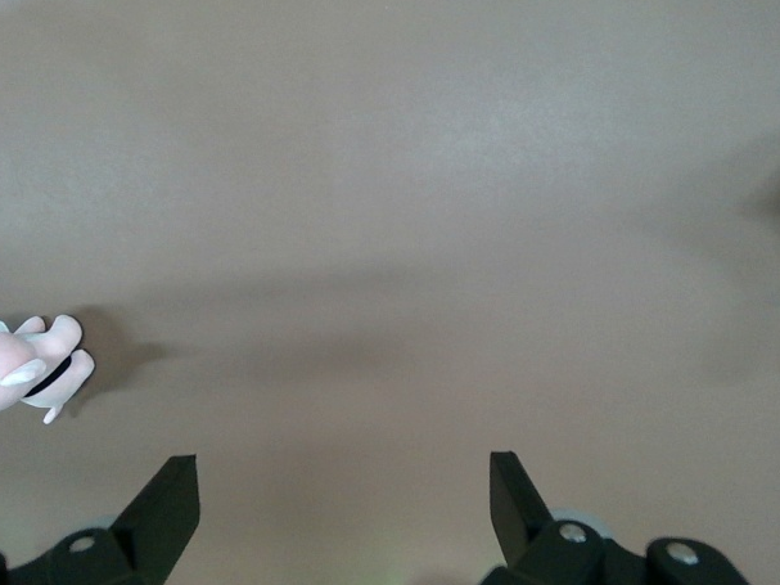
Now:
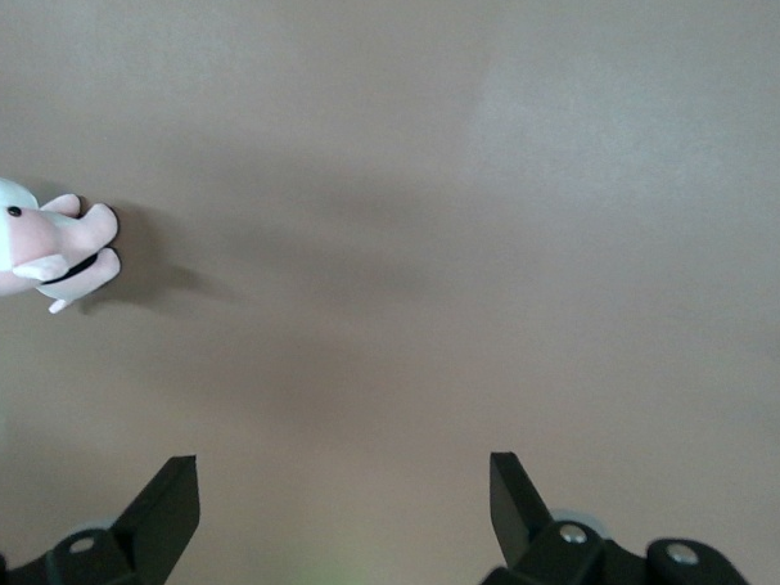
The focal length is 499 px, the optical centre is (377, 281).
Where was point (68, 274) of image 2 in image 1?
[50, 378]
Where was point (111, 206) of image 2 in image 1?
[70, 314]
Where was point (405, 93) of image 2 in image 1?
[271, 138]
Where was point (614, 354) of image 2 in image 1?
[509, 277]
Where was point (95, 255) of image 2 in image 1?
[69, 357]
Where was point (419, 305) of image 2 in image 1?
[345, 298]
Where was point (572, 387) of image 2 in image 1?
[489, 317]
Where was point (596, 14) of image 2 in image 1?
[385, 33]
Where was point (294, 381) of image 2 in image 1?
[270, 402]
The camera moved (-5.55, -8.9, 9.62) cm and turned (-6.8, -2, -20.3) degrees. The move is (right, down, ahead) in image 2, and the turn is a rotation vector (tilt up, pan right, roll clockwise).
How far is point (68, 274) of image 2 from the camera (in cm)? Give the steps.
In image 1: (50, 378)
Lens distortion: small
Without the rotation = (50, 378) rotated by (6.8, 2, 20.3) degrees = (72, 205)
Parallax in y = 205 - 274 = -69 px
Pixels from centre = 205 - 281 = -76 px
Depth = (focal length * move down - pixels from centre * move ahead) / parallax = (499 * (-8.9) - (-76) * 9.62) / (-69) = (-4441.1 - (-731.12)) / (-69) = -3709.98 / (-69) = 53.8 cm
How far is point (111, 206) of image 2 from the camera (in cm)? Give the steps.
In image 1: (70, 314)
Lens distortion: small
Without the rotation = (70, 314) rotated by (6.8, 2, 20.3) degrees = (108, 151)
Parallax in y = 151 - 206 = -55 px
Pixels from centre = 151 - 281 = -130 px
Depth = (focal length * move down - pixels from centre * move ahead) / parallax = (499 * (-8.9) - (-130) * 9.62) / (-55) = (-4441.1 - (-1250.6)) / (-55) = -3190.5 / (-55) = 58.0 cm
